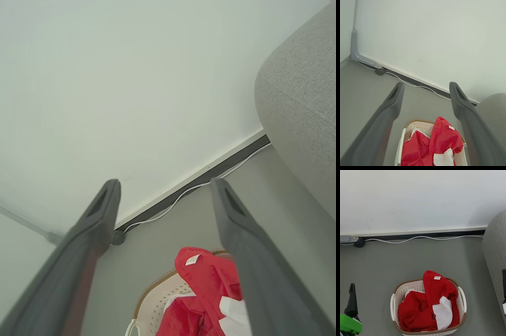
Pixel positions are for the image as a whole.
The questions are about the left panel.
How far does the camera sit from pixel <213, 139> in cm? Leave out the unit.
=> 70.3
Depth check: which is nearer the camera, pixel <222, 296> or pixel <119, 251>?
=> pixel <222, 296>
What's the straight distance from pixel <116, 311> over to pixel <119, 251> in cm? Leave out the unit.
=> 20.7
